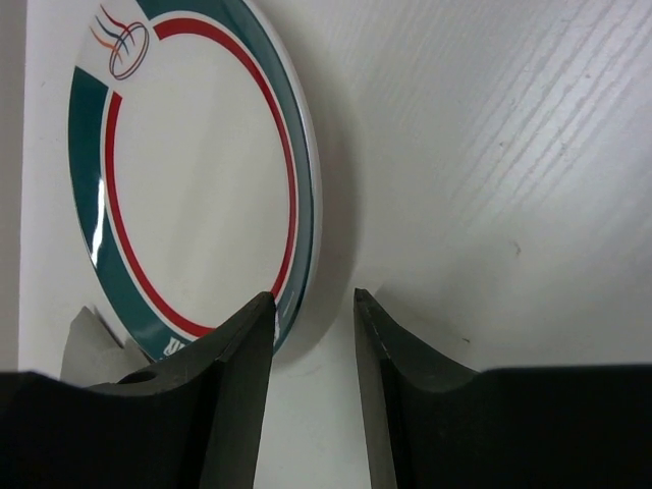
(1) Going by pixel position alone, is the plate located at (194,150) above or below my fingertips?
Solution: above
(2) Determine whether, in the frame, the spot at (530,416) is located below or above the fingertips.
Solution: below
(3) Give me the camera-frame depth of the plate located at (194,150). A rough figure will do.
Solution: 208 millimetres
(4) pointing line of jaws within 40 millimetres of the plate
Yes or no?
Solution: no
